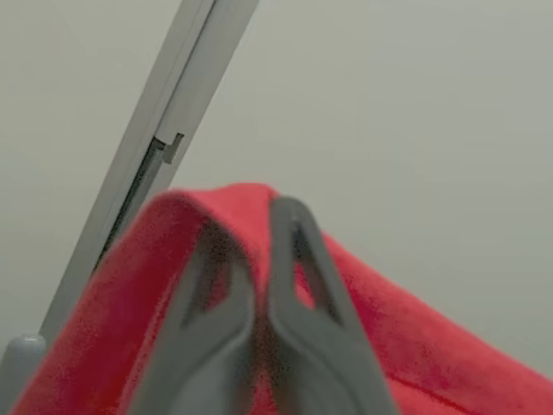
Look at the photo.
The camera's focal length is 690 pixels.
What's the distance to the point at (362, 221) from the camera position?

Around 33.1 inches.

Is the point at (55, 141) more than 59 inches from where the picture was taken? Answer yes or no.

No.

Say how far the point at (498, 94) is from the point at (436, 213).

Around 6.5 inches.

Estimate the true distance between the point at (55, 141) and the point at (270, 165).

Around 8.9 inches.

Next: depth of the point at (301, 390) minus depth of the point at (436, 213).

Around -31.8 inches.

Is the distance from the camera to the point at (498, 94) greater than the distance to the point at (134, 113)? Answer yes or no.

Yes.

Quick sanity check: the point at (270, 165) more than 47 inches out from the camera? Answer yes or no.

No.

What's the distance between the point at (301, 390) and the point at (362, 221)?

Around 30.5 inches.

